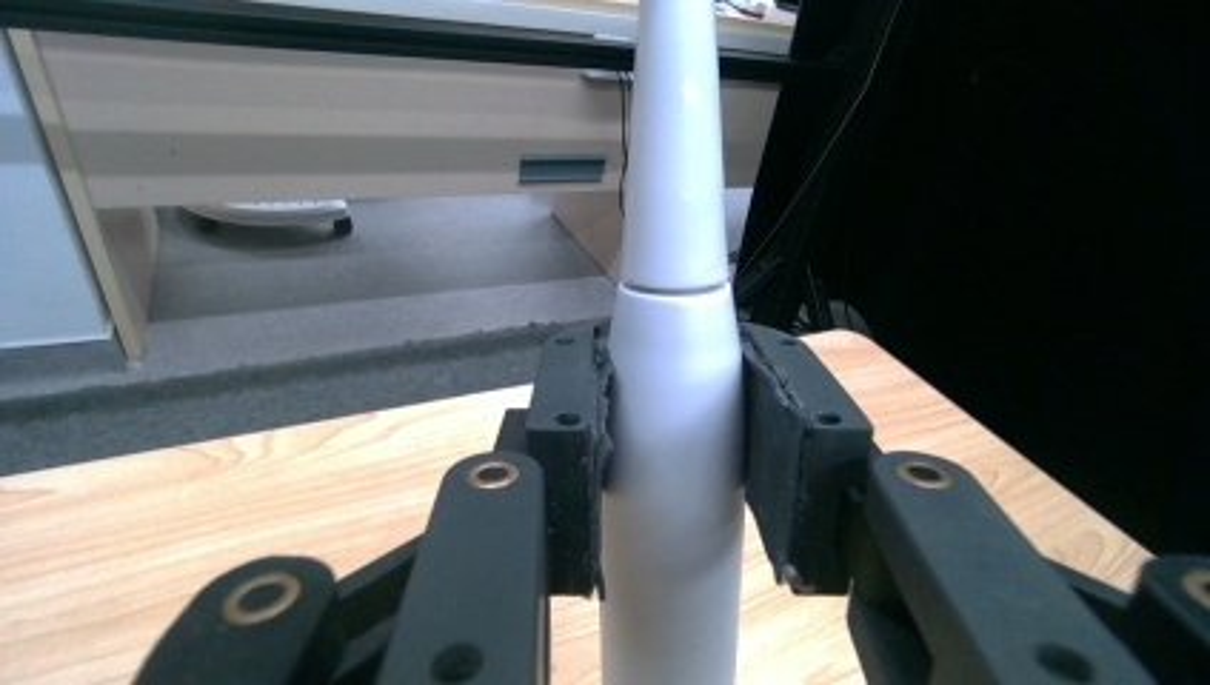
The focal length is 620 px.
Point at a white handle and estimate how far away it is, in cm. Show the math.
Position in the image: (674, 472)
Edge pixels: (610, 341), (738, 344)
Size in pixels = sqrt((738 - 610)^2 + (344 - 341)^2) = 128 px
Physical size ≈ 2.0 cm
Depth = focal length * physical size / size in pixels = 620 * 2.0 / 128 = 9.7 cm
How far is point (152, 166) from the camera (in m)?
1.03
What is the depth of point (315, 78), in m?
1.05
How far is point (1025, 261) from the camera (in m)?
0.98
